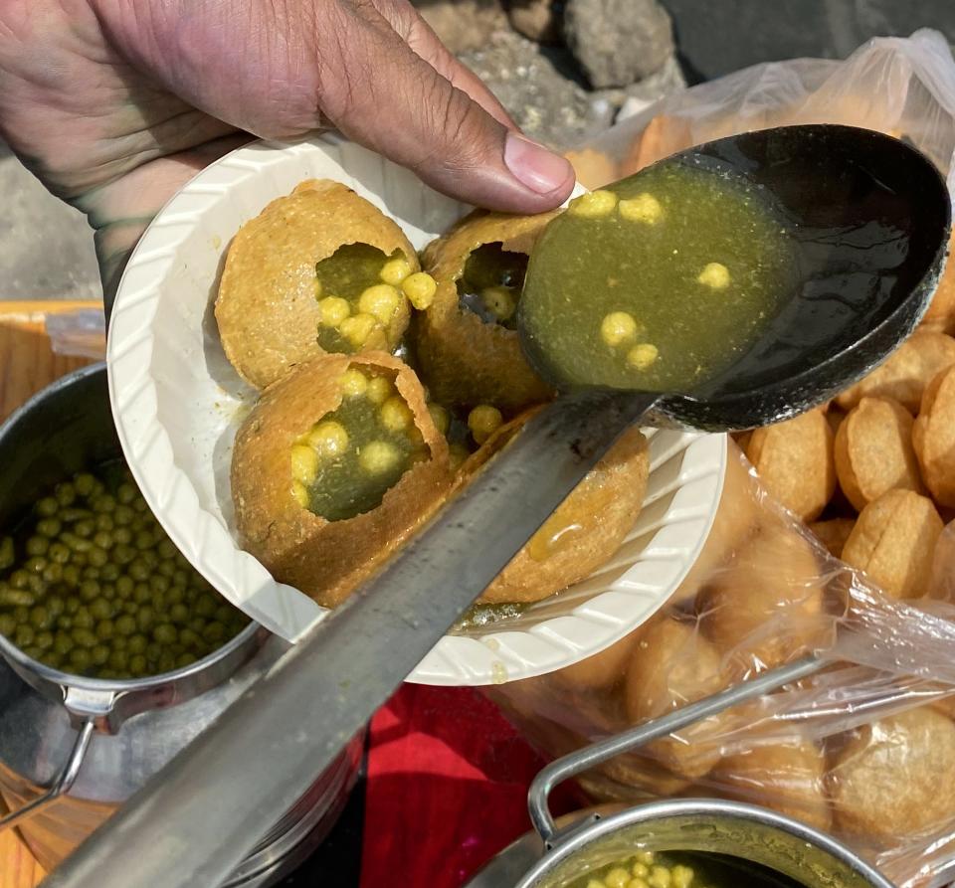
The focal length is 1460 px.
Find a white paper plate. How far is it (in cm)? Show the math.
Location: (212, 405)
Edge pixels: (127, 275), (635, 623)
Size in the image = sqrt((635 - 127)**2 + (623 - 275)**2) = 616 px
True size ~ 14.1 cm
Distance from the camera = focal length * true size / size in the image = 1460 * 14.1 / 616 = 33.4 cm
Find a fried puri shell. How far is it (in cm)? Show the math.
Location: (293, 523)
Edge pixels: (309, 595), (347, 356)
Size in the image = sqrt((347 - 309)**2 + (595 - 356)**2) = 242 px
True size ~ 5.3 cm
Distance from the camera = focal length * true size / size in the image = 1460 * 5.3 / 242 = 32.0 cm
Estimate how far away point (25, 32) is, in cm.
37.9
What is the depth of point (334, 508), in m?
0.320
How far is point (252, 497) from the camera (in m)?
0.320
